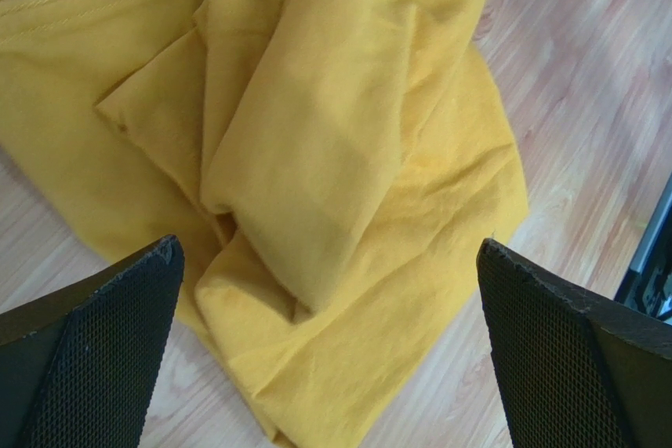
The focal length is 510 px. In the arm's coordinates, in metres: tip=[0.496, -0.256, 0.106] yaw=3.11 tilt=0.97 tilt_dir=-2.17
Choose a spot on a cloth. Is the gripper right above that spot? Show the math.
Cloth: at (230, 91)
Spot straight below the gripper: (245, 223)
Gap right in the picture ≈ 0.003 m
Gap up in the picture ≈ 0.049 m
Picture right, in the arm's axes = (cos(yaw), sin(yaw)) = (cos(3.11), sin(3.11)) = (-1.000, 0.032)
Picture up, in the arm's axes = (-sin(yaw), cos(yaw)) = (-0.032, -1.000)
Move = gap right * picture right + gap up * picture up = 0.003 * (-1.000, 0.032) + 0.049 * (-0.032, -1.000) = (-0.005, -0.049) m
Goal = tip + move = (0.496, -0.256) + (-0.005, -0.049) = (0.491, -0.305) m
Distance to move = sqrt((-0.005)^2 + (-0.049)^2) = 0.049 m
Lined up (within 0.02 m)? 0.049 >= 0.02, so no
